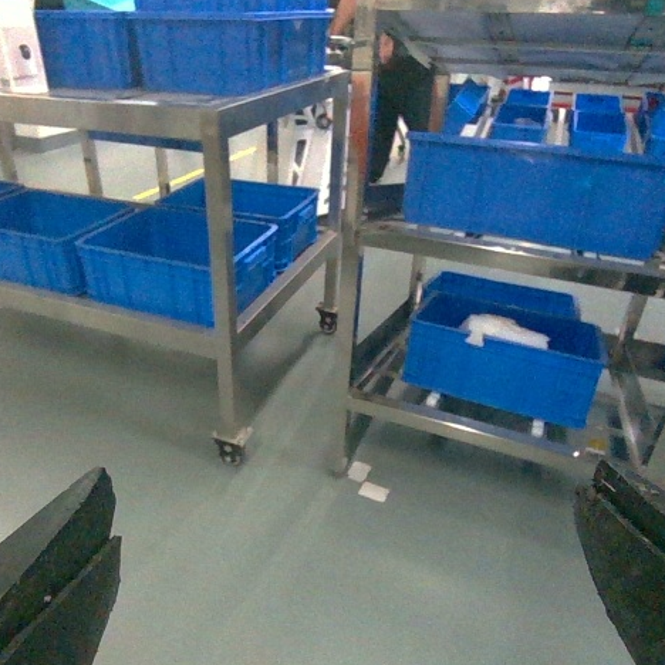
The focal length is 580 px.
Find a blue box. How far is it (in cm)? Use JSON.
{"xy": [439, 367], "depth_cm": 134.8}
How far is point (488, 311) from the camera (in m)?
1.58
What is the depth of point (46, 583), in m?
0.08
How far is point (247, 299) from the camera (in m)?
1.45
